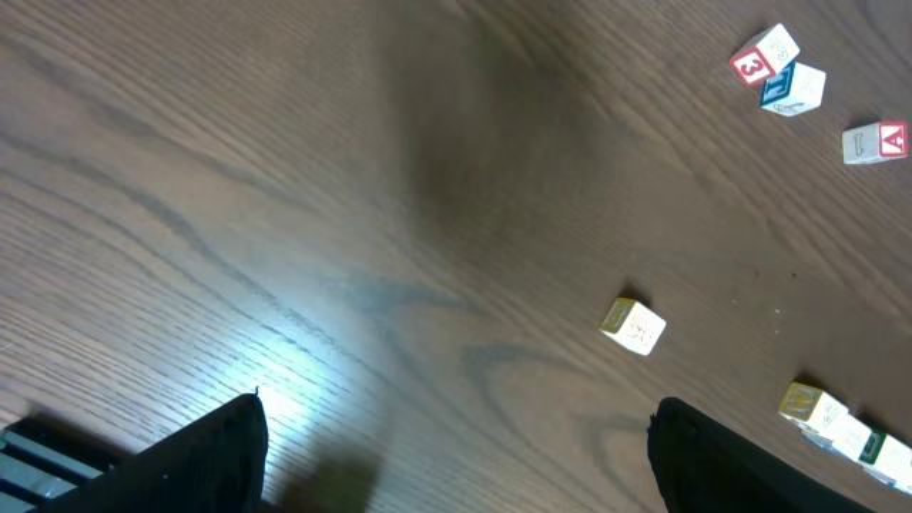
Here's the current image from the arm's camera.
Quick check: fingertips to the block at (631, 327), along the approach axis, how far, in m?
Approx. 0.213 m
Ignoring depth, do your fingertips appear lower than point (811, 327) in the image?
Yes
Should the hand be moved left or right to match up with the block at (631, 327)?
Right
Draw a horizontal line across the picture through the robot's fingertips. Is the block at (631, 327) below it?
No
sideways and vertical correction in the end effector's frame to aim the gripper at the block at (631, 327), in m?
0.127 m right, 0.123 m down
